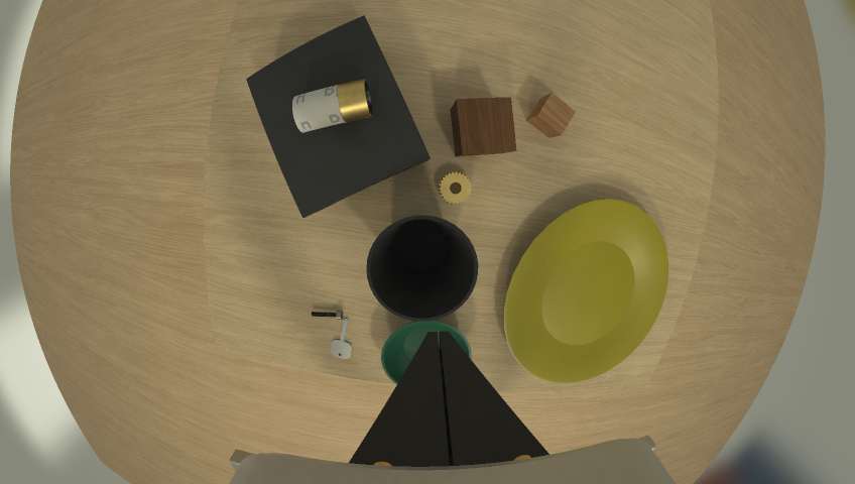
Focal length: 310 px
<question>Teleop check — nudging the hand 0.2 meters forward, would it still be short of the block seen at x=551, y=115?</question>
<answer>No.</answer>
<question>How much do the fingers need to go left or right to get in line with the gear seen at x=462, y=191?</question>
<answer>Right 0.032 meters.</answer>
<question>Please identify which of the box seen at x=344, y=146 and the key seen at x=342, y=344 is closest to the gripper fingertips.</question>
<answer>The box.</answer>
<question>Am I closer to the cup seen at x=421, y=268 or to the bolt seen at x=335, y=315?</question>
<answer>The cup.</answer>
